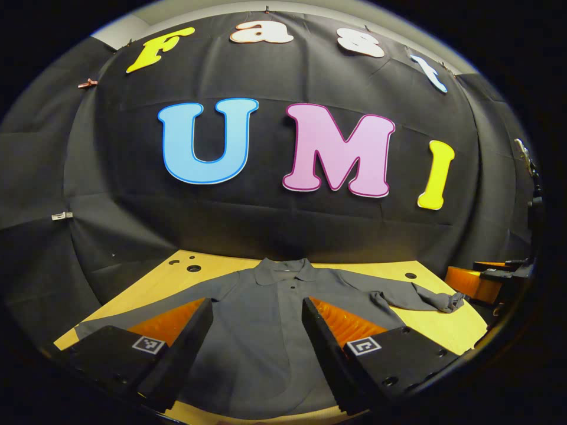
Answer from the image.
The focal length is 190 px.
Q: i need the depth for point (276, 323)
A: About 14.2 in.
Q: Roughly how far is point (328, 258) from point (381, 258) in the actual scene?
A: About 9.8 in.
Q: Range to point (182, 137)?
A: About 20.0 in.
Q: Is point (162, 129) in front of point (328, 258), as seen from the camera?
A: Yes.
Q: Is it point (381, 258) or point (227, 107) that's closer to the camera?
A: Point (227, 107).
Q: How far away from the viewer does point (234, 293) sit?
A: About 18.3 in.
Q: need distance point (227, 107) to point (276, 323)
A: About 26.7 in.
